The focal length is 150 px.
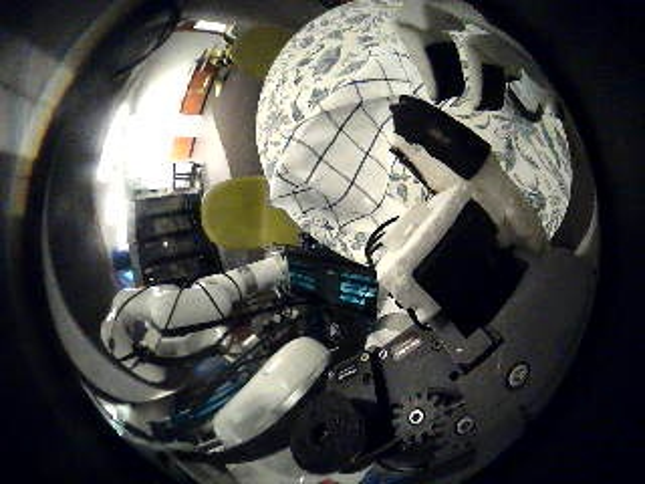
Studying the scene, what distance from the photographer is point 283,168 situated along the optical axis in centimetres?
18.5

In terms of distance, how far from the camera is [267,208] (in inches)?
40.08

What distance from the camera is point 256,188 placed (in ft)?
3.102

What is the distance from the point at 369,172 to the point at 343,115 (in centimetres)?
9.2

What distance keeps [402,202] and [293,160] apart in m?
0.193

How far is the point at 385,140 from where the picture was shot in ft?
0.718

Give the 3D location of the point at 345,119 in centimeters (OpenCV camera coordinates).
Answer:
(3.6, -17.1, 18.6)

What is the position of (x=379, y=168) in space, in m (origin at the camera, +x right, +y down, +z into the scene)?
(0.093, -0.110, 0.220)

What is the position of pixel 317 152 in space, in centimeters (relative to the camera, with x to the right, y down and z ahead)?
(-0.4, -11.3, 18.6)

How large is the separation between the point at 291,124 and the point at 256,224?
0.777 meters

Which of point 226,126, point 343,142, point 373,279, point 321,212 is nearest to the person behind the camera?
point 343,142

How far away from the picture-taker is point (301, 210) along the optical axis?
11.22 inches

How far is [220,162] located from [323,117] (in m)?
3.104

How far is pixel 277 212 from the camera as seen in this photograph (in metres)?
0.993

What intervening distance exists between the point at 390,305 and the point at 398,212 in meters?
0.166

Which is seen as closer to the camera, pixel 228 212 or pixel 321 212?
pixel 321 212

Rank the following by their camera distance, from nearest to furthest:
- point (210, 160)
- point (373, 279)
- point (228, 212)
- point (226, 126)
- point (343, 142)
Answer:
point (343, 142)
point (373, 279)
point (228, 212)
point (226, 126)
point (210, 160)

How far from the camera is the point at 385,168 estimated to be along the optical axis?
0.732 ft

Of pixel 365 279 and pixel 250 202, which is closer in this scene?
pixel 365 279

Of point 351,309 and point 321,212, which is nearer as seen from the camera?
point 321,212

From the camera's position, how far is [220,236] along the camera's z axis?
84.3 cm

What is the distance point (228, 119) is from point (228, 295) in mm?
3220

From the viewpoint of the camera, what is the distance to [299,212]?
0.956 feet
